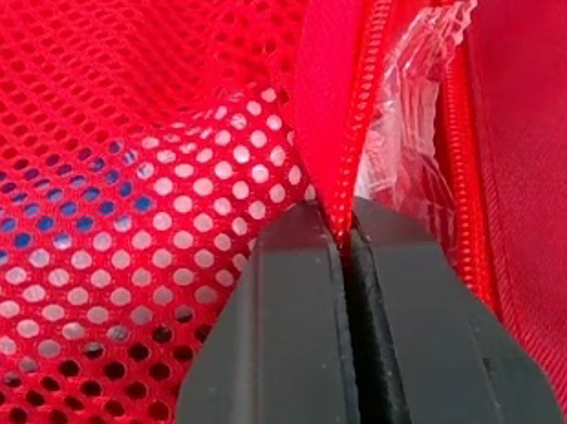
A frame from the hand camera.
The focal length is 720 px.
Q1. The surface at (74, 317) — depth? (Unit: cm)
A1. The photo places the surface at (74, 317) at a depth of 10.0 centimeters.

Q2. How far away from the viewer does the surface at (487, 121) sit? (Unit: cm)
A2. In this image, the depth of the surface at (487, 121) is roughly 13.1 centimeters.

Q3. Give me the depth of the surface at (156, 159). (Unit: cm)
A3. Measured from the camera, the surface at (156, 159) is 10.8 centimeters away.

